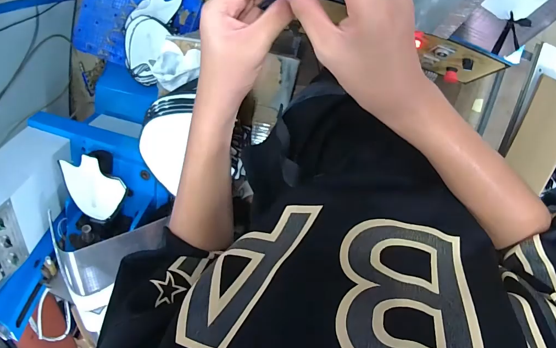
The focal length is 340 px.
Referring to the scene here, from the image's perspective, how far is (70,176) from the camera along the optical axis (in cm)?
80.0

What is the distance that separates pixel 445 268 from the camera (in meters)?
0.244

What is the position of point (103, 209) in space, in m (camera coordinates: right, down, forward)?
(-0.494, 0.099, 0.849)

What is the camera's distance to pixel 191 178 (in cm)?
34.3

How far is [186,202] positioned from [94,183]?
0.599 meters

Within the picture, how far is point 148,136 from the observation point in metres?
0.625

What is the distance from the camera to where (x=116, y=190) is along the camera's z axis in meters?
0.833

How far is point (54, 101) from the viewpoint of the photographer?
157.8 cm

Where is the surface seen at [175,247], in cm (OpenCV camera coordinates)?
(-11.4, 7.9, 35.2)

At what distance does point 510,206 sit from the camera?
0.266 m

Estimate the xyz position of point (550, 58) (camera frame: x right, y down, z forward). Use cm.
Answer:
(80.4, -35.4, 72.7)

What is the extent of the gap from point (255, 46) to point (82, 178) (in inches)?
29.48

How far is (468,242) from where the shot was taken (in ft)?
0.870

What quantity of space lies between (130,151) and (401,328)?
1.082 metres

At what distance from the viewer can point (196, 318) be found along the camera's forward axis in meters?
0.223
